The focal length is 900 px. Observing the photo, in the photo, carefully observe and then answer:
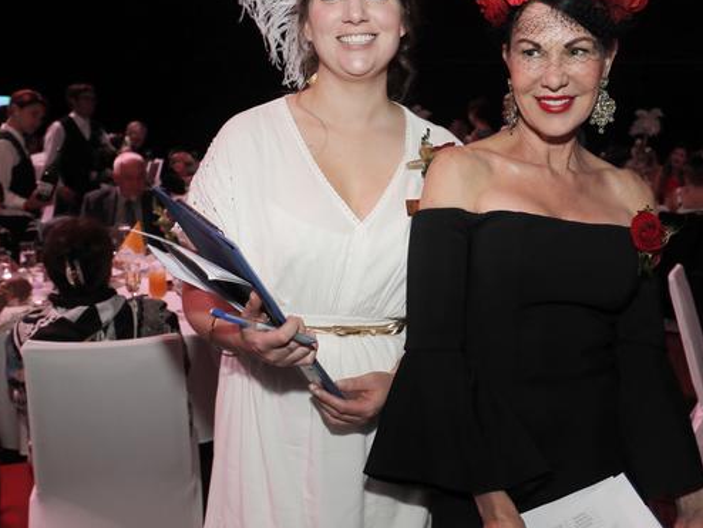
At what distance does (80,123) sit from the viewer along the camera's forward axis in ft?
24.2

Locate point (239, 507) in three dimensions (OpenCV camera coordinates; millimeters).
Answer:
(-208, 454, 1715)

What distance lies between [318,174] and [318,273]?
183mm

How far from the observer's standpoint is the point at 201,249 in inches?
56.3

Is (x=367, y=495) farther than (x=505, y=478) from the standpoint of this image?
Yes

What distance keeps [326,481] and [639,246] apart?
0.69 m

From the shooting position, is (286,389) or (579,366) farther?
(286,389)

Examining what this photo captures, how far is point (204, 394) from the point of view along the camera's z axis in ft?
11.0

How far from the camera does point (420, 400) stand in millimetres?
1383

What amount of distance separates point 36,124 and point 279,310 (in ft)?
17.5

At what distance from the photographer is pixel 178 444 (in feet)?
7.99

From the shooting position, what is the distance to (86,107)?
7282mm

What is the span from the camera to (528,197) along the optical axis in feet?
4.64

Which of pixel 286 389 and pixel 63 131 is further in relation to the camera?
pixel 63 131

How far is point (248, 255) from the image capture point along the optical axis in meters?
1.65

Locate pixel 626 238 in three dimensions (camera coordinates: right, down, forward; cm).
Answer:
(44, -4, 143)

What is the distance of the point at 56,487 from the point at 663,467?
1.62 metres

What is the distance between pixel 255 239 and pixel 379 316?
0.27 metres

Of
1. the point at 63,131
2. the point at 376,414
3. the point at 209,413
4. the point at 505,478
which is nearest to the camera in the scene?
the point at 505,478

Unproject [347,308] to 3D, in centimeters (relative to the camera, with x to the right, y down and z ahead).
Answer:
(-1, 8, 164)

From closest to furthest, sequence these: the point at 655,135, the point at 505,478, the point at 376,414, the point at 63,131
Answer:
the point at 505,478 → the point at 376,414 → the point at 63,131 → the point at 655,135

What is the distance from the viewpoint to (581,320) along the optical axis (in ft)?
4.64

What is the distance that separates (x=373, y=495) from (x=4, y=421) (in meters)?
2.41
